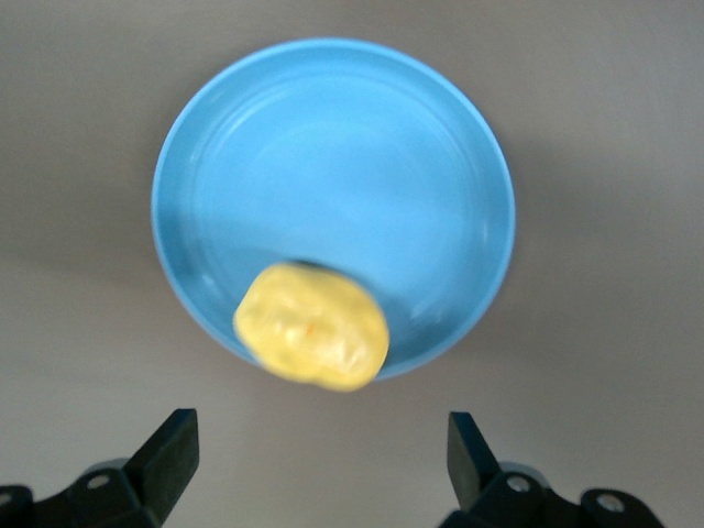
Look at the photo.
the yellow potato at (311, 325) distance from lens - 0.237 m
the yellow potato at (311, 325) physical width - 0.088 m
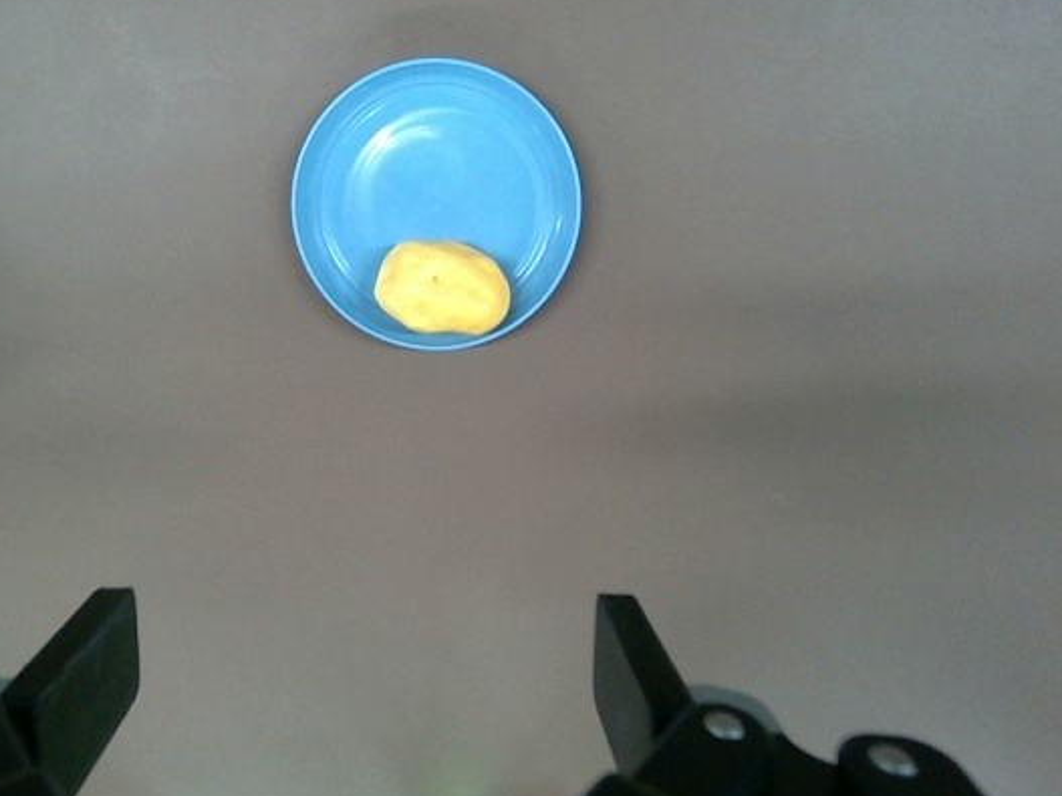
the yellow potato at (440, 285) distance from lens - 0.526 m
